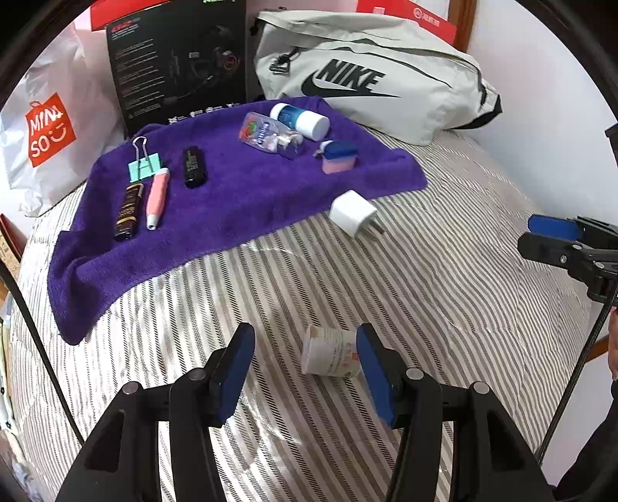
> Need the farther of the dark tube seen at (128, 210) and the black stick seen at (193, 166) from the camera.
That's the black stick.
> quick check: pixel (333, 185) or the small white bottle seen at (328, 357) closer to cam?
Looks like the small white bottle seen at (328, 357).
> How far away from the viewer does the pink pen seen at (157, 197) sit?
Close to 18.9 centimeters.
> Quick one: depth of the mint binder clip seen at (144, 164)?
Close to 21.2 centimeters.
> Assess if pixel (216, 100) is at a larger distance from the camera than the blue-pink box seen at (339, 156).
Yes.
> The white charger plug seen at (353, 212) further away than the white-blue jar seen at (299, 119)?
No.
